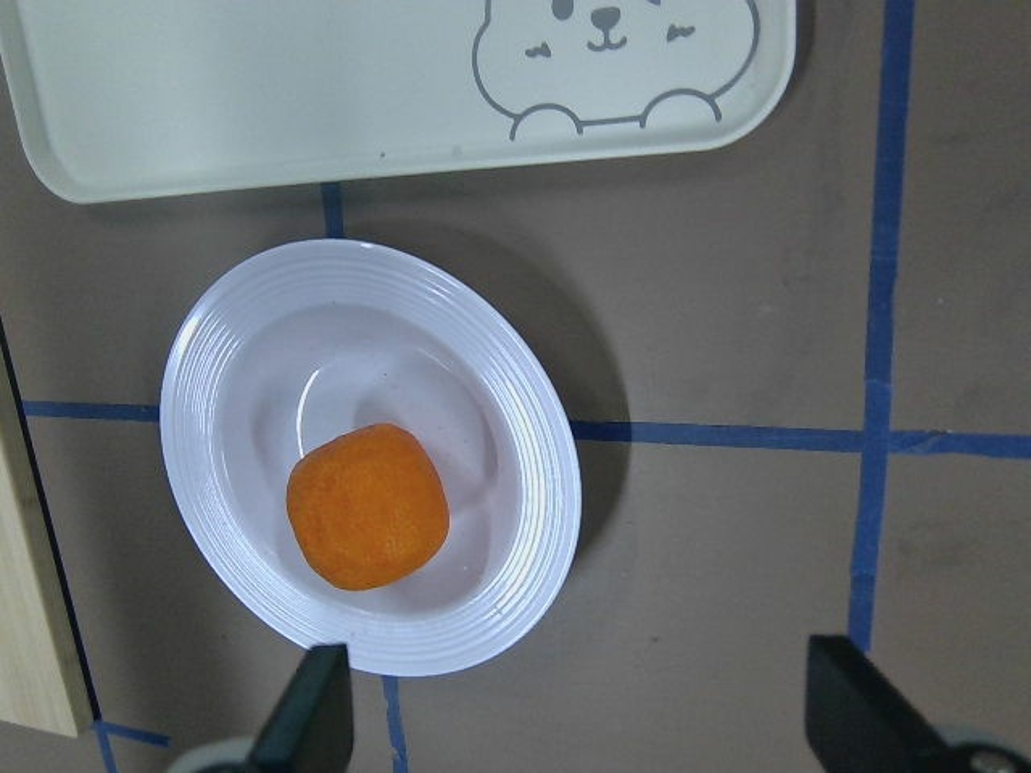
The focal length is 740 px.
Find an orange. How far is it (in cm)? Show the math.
Position in the image: (366, 506)
Edges: (296, 539), (438, 478)
Apparent size = √((438 − 296)² + (539 − 478)²) = 155 px
Actual size ≈ 6.7 cm
Depth = focal length × actual size ÷ apparent size = 740 × 6.7 ÷ 155 = 32.0 cm
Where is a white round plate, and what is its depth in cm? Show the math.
Position in the image: (324, 338)
Edges: (205, 293), (534, 622)
Apparent size = √((534 − 205)² + (622 − 293)²) = 465 px
Actual size ≈ 21.8 cm
Depth = focal length × actual size ÷ apparent size = 740 × 21.8 ÷ 465 = 34.7 cm
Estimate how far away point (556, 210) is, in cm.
32.2
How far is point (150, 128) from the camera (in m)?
0.368
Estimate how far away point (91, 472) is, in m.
0.452
